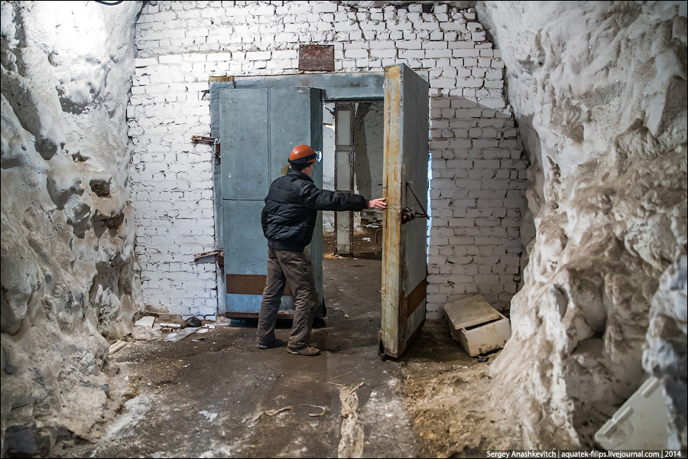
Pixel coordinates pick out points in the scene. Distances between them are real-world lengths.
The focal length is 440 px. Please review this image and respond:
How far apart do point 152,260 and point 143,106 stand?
1483mm

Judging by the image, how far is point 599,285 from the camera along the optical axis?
2.15m

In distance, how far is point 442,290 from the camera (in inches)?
167

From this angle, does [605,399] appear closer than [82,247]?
Yes

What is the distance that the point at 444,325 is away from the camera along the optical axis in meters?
4.21

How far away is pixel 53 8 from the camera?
10.3ft

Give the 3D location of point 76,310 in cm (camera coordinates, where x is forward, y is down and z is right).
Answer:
(318, 58, -191)

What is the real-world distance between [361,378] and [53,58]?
10.8 feet

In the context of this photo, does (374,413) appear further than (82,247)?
No

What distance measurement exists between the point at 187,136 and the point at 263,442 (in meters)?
2.88

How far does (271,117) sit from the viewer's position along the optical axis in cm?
398

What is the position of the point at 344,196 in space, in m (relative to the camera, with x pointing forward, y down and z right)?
(3.39, -0.25, 0.00)

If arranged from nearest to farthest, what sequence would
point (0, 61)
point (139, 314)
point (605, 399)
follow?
1. point (605, 399)
2. point (0, 61)
3. point (139, 314)

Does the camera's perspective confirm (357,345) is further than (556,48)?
Yes

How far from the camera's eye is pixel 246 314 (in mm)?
4254

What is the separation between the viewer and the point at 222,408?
2846 mm

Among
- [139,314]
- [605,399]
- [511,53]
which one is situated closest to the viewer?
[605,399]

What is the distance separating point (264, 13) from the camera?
4.07m

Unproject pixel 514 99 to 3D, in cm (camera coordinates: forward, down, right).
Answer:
(382, -111, 146)

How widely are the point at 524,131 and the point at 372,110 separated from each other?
6.92 m

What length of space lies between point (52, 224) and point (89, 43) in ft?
5.12

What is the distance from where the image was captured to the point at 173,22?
415 centimetres

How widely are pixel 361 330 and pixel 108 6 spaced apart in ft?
11.8
